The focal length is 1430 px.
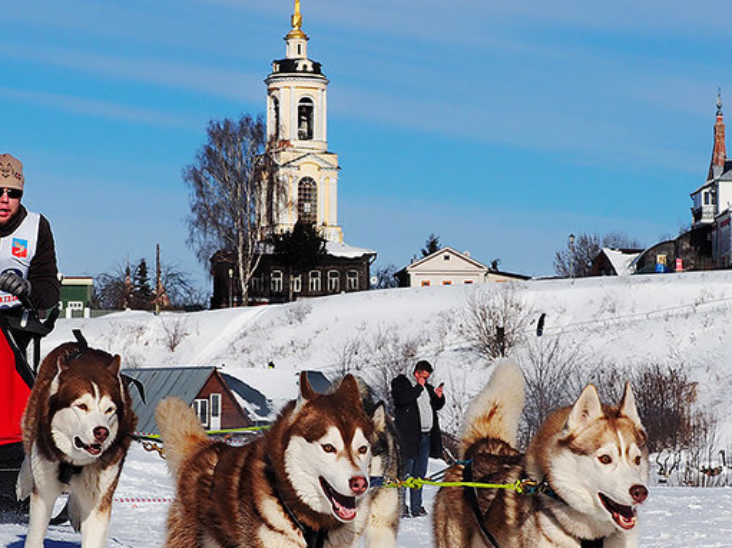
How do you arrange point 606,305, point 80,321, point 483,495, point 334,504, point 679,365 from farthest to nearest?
point 80,321, point 606,305, point 679,365, point 483,495, point 334,504

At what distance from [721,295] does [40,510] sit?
172 ft

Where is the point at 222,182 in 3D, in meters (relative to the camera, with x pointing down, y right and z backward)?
(-4.34, -6.79, -67.66)

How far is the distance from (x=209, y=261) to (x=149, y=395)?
2935 cm

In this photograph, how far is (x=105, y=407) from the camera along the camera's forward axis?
644cm

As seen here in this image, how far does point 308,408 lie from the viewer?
5.18 metres

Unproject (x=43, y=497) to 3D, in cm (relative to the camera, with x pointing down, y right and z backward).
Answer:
(105, -151, -669)

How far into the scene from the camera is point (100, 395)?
644 cm

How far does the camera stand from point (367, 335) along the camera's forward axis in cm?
5986

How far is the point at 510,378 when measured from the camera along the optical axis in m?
6.51

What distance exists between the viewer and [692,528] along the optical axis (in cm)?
998

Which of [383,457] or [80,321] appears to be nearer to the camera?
[383,457]

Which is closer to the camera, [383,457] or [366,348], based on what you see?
[383,457]

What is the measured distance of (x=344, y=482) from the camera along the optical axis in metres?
4.98

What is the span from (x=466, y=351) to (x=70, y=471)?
4943 cm

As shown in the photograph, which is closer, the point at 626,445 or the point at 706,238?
the point at 626,445

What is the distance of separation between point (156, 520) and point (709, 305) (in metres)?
46.6

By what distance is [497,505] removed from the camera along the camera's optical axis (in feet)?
19.0

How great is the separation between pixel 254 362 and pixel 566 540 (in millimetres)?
55034

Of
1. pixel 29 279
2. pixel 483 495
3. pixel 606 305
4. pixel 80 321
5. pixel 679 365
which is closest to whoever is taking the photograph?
pixel 483 495

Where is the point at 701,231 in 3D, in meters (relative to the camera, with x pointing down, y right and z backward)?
(-2.37, 18.51, -79.36)

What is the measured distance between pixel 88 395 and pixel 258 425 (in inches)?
33.5

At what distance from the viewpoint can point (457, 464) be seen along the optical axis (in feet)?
20.9
